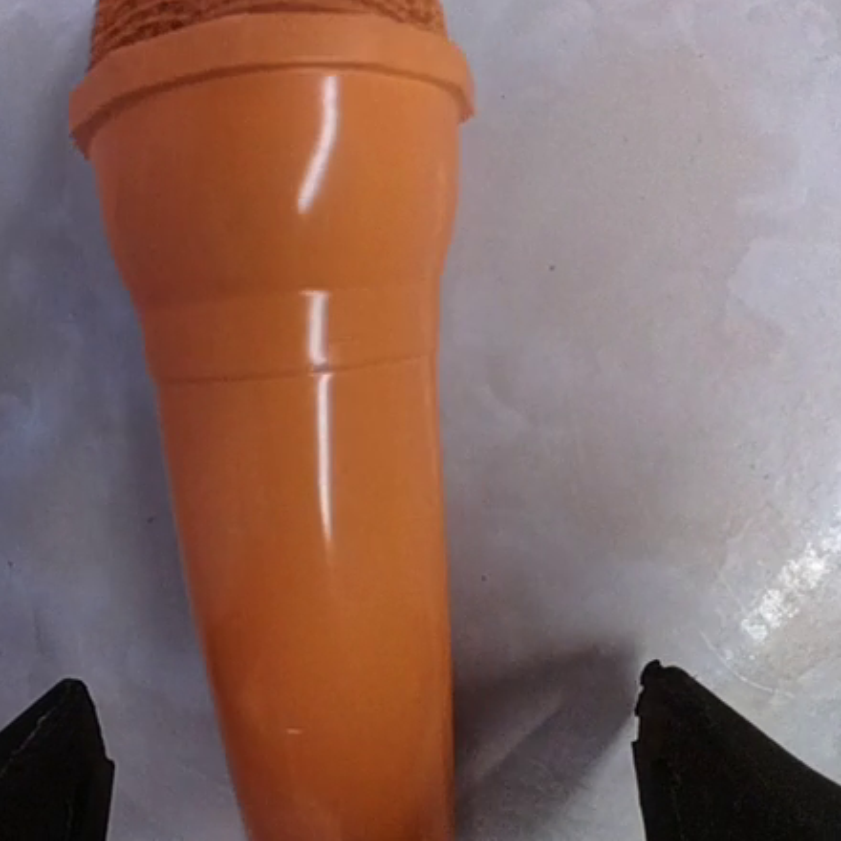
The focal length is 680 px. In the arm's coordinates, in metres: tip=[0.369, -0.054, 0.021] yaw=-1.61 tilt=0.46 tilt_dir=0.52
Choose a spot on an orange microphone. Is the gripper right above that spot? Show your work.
Orange microphone: at (272, 100)
Spot straight below the gripper: (369, 717)
Offset right in the image ≈ 0.000 m
Offset up in the image ≈ 0.080 m
Image right, in the arm's axes = (cos(yaw), sin(yaw)) = (cos(-1.61), sin(-1.61)) = (-0.039, -0.999)
Image up, in the arm's axes = (-sin(yaw), cos(yaw)) = (0.999, -0.039)
Move = offset right · image right + offset up · image up = 0.000 · (-0.039, -0.999) + 0.080 · (0.999, -0.039) = (0.080, -0.003) m
New position = tip + move = (0.369, -0.054) + (0.080, -0.003) = (0.449, -0.057) m
Length of the move = √(0.080² + (-0.003)²) = 0.080 m
Lined up (within 0.02 m)? 0.080 ≥ 0.02, so no
